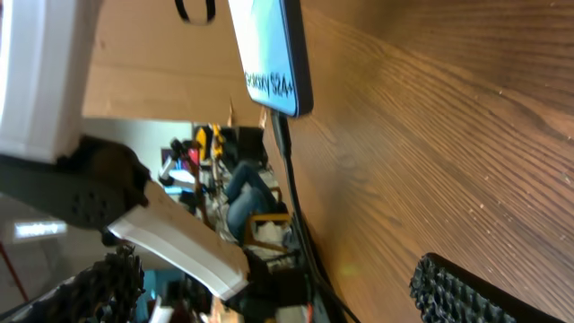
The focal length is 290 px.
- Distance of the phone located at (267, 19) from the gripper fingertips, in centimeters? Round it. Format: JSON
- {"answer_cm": 9}
